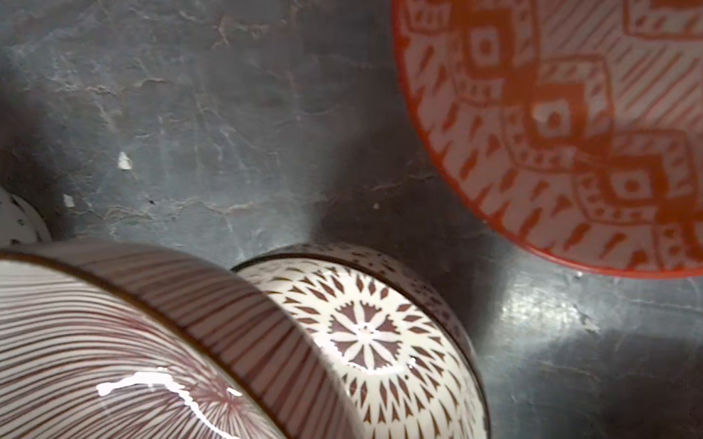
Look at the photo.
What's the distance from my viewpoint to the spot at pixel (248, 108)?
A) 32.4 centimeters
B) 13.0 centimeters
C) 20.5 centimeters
C)
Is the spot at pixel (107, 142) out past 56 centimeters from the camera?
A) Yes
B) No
B)
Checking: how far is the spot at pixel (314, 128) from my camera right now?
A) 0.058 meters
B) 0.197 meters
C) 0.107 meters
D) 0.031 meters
B)
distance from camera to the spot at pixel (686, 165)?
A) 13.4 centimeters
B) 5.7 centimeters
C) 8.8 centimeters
A)
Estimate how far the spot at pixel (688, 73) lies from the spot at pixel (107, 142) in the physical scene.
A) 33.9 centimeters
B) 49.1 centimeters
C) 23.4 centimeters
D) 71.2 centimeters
C)
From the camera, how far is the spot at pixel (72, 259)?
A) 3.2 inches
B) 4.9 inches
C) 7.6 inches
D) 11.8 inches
A)
